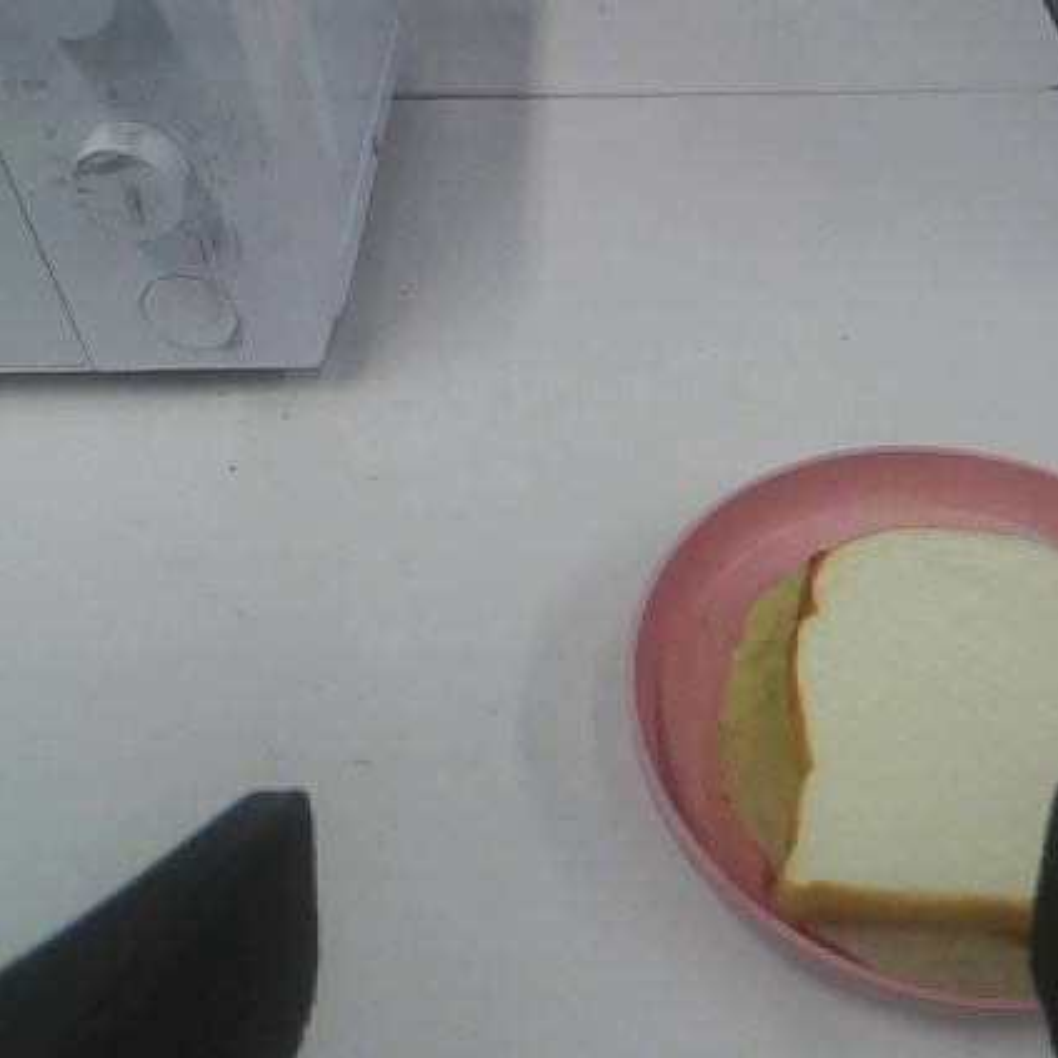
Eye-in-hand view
Which way, left or right in the camera view, would the pale yellowish sandwich need to slide to close the horizontal gap with the round button at pixel (186, 311)? left
Suppose this photo were printed on window glass so it reads correctly from indoors. Seen from outdoors, is the round button at pixel (186, 311) to the right or left of the pale yellowish sandwich? right
